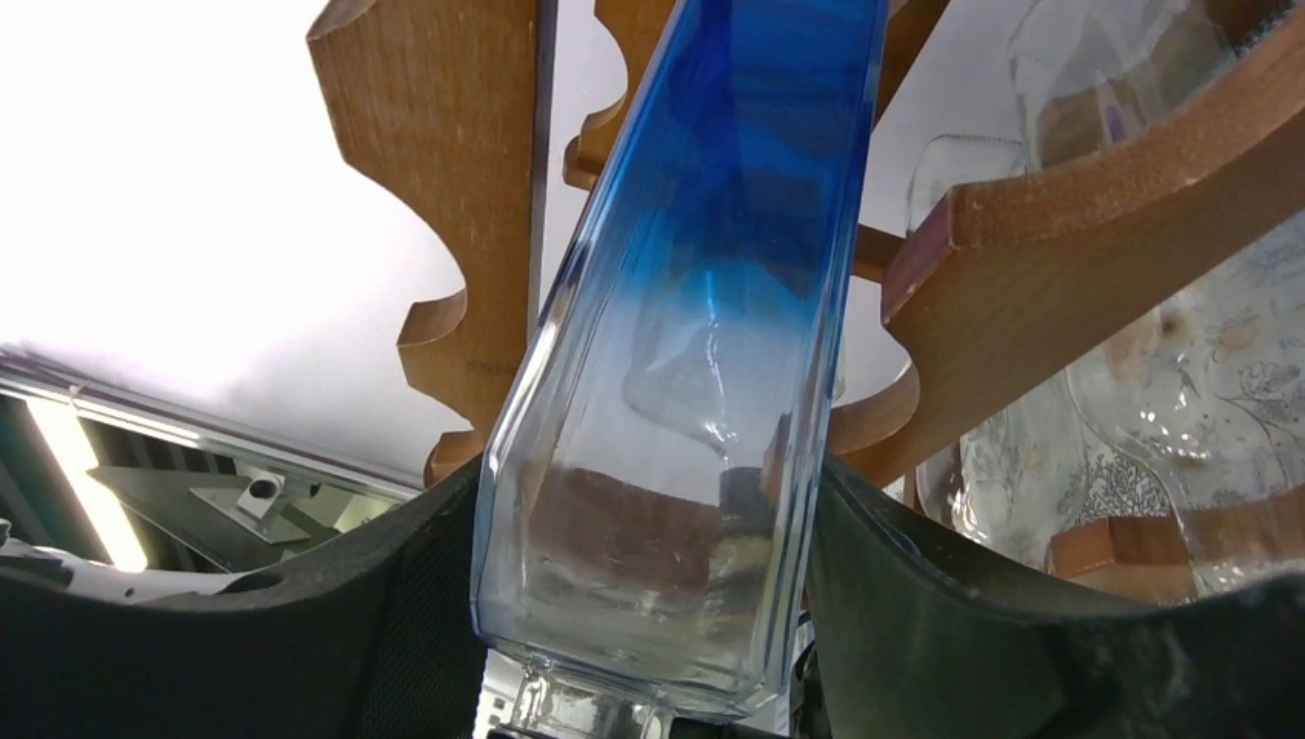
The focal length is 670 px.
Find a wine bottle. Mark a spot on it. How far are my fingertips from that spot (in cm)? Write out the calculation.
Where the fingertips would meet: pixel (655, 459), depth ≈ 14.9 cm
Wine bottle: pixel (710, 308), depth ≈ 13.2 cm
Ahead = object depth − fingertip depth = 13.2 − 14.9 = -1.7 cm
Right of the fingertips ≈ 1.1 cm
Down from the fingertips ≈ -3.2 cm
Straight-line distance = √(ahead² + right² + down²) = √((-1.7)² + 1.1² + (-3.2)²) = 3.8 cm
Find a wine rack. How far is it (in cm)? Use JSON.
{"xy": [448, 154], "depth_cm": 12.0}
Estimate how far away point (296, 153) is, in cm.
53.4
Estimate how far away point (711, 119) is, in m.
0.157
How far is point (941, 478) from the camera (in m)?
0.343
